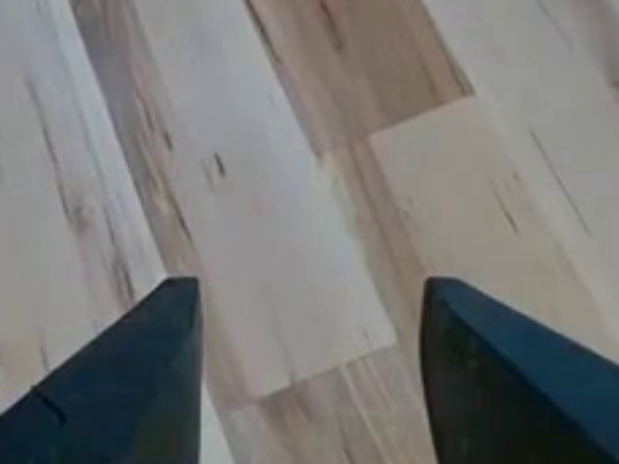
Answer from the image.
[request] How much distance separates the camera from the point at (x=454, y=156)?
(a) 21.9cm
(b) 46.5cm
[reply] a
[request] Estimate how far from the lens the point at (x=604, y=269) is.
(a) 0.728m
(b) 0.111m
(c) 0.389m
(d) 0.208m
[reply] d
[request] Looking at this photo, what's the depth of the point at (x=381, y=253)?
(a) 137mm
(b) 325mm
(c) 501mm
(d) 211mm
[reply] d
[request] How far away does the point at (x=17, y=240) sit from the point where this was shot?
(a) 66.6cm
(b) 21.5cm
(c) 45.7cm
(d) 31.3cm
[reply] b
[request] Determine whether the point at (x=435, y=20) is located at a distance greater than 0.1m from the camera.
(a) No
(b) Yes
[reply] b
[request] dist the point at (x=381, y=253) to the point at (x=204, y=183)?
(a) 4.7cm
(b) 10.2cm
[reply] a
